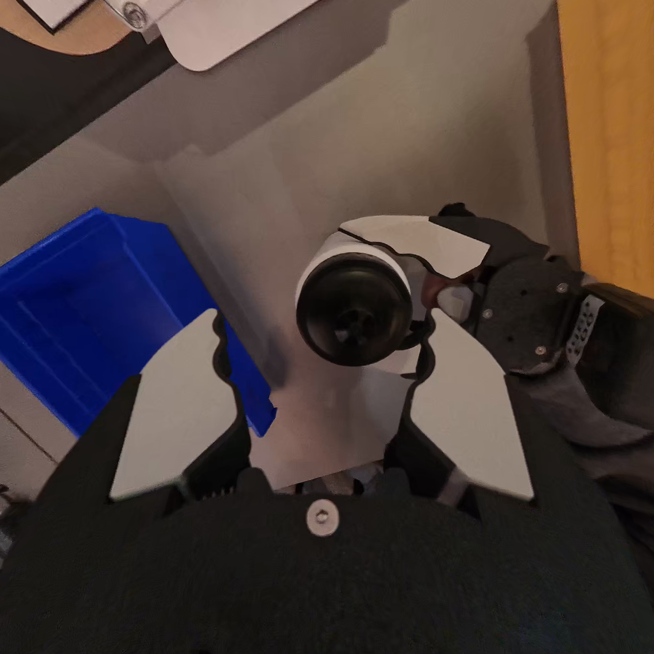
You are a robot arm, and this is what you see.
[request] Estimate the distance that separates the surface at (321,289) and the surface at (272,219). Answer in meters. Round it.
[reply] 0.22 m
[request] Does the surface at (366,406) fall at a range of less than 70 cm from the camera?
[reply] Yes
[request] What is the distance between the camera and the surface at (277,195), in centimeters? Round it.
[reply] 32 cm
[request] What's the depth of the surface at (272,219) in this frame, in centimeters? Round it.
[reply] 33 cm
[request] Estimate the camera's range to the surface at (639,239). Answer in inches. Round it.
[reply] 9 in
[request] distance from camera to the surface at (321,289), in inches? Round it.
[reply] 6 in
